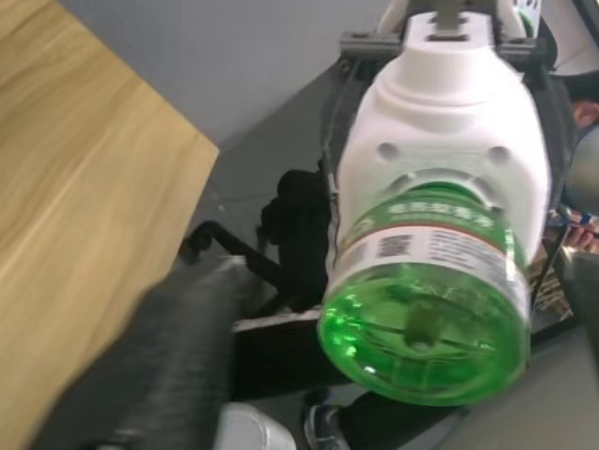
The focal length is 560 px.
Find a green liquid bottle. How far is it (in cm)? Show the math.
Pixel: (433, 344)
Endpoints: (424, 186), (424, 404)
Size in the image = 404 - 186 = 218 px
True size ≈ 4.4 cm
Distance from the camera = focal length · true size / size in the image = 560 · 4.4 / 218 = 11.3 cm
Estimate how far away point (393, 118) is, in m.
0.122
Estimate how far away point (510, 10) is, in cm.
20.4
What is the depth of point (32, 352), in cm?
31.4
